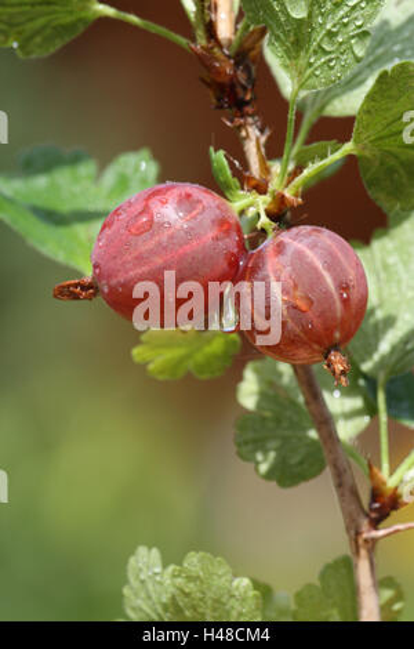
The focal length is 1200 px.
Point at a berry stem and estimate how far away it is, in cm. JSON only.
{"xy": [316, 398], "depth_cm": 17.1}
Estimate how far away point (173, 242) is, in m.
0.15
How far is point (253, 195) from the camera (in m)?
0.16
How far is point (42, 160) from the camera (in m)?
0.23
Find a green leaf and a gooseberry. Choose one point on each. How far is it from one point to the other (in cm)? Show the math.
Green leaf: at (188, 590), depth ≈ 17.4 cm
Gooseberry: at (311, 294), depth ≈ 15.2 cm
Offset in the image plane ≈ 4.5 cm
Depth offset = 17.4 - 15.2 = 2.2 cm
Total distance = √(offset in the image plane² + depth offset²) = √(4.5² + 2.2²) = 5.0 cm
